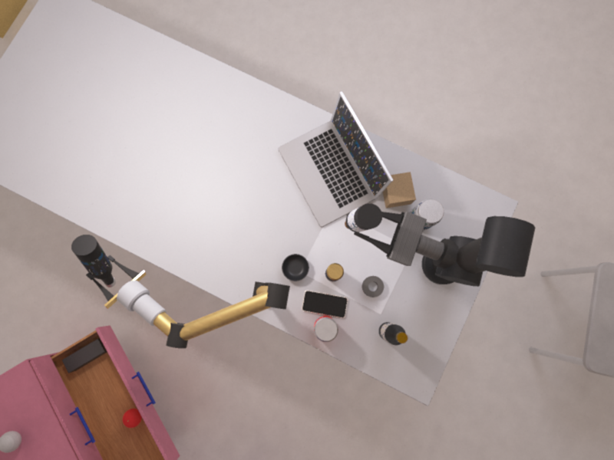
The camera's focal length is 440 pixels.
Q1. Point <75, 311> is how far from the camera in feet? Roughly is fine.
A1. It's roughly 7 ft from the lens.

Q2. Any idea how far point <397, 333> is from point <534, 121> in feet? Roughly is fine.
A2. I'd say 6 ft.

Q3. Is the gap between the camera and the box seen at <400, 191> smaller than 10 ft? (yes/no)
A3. yes

Q4. the depth at the phone seen at <325, 303> in feet? Roughly is fine.
A4. Roughly 5 ft from the viewpoint.

Q5. Tell me if point <534, 121> is nearer to the camera than 5.3 ft. (yes/no)
A5. no

Q6. Does the can seen at <325, 329> or point <532, 297> sit farther from the camera?
A6. It would be point <532, 297>.

